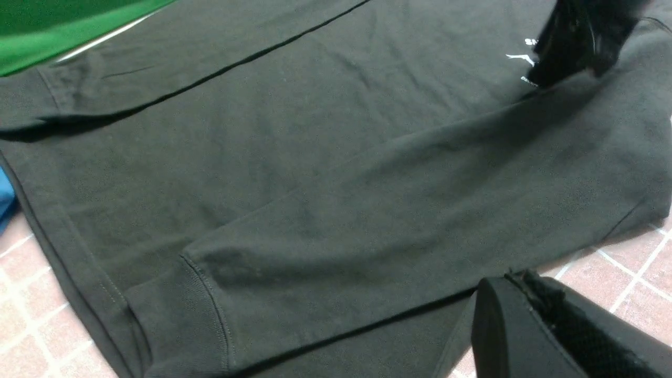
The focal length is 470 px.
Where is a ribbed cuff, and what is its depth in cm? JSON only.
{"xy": [171, 303], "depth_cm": 34.9}
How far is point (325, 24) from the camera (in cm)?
54.0
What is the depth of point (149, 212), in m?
0.396
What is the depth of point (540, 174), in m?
0.400
